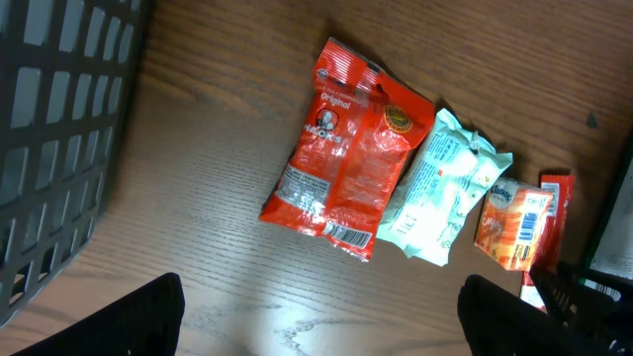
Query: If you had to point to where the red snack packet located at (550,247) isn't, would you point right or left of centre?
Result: Left
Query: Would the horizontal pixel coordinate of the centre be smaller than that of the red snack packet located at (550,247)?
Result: Yes
